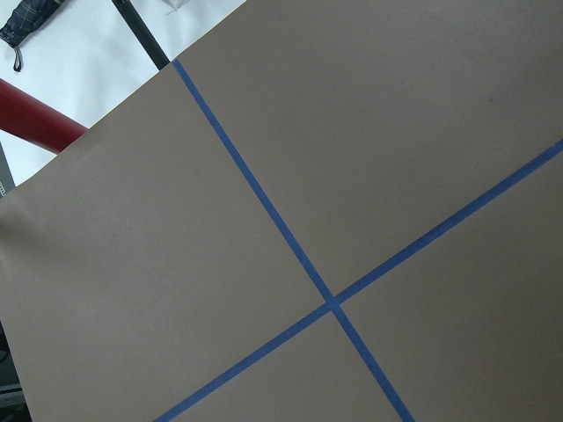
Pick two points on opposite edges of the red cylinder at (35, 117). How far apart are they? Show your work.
True size ≈ 5.8 cm
Edges: (23, 139), (43, 103)
Size in the image = √((43 - 23)² + (139 - 103)²) = 41 px
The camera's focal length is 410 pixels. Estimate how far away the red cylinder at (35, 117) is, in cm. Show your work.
Distance from the camera = focal length × true size / size in the image = 410 × 5.8 / 41 = 58.0 cm
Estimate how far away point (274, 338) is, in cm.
43.9
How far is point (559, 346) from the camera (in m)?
0.360
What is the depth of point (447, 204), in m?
0.416
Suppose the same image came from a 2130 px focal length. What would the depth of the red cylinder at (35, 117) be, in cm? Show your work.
Distance from the camera = focal length × true size / size in the image = 2130 × 5.8 / 41 = 301.3 cm
